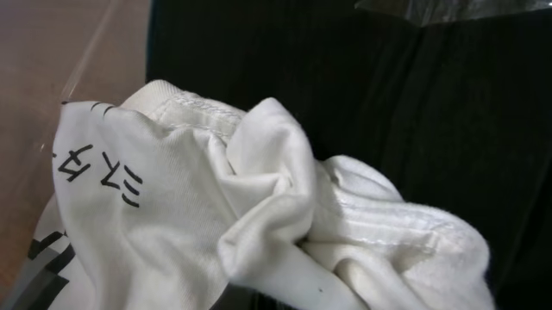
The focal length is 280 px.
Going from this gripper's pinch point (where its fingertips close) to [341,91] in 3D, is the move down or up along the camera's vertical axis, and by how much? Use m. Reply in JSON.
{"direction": "up", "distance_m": 0.081}

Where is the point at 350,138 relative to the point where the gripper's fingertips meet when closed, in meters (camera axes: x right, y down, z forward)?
(0.054, -0.046, 0.100)

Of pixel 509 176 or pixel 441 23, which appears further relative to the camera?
pixel 441 23

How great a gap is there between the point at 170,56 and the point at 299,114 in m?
0.130

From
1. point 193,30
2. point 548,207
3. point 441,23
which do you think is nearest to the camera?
point 548,207

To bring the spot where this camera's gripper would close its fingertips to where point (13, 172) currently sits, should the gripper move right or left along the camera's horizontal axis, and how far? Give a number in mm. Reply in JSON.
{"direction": "left", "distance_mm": 235}

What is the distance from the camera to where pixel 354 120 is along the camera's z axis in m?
0.198

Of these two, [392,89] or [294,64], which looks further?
[294,64]

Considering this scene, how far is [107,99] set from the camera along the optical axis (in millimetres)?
248

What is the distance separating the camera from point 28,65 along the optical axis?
11.09 inches

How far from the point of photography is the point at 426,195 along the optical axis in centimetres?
17.5

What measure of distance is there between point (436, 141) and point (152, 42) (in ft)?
0.811

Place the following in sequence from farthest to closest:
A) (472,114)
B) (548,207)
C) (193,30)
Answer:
(193,30) > (472,114) > (548,207)

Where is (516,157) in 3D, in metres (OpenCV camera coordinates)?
(0.148, 0.002, 0.169)

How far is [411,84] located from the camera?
19.5 centimetres

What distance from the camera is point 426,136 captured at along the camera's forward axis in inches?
7.27

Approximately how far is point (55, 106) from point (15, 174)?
70mm

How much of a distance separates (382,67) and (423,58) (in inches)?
1.13

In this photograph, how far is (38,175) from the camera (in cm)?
24.4

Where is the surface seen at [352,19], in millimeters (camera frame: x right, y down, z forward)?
(61, -105, 217)

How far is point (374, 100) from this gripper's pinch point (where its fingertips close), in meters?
0.146

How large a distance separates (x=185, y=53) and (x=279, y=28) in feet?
0.276

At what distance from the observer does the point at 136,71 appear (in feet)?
0.816

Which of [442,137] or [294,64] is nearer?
[442,137]

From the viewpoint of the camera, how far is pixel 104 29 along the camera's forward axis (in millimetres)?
271

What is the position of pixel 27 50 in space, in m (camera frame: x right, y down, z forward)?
(-0.256, -0.108, 0.288)

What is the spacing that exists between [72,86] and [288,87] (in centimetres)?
20.6
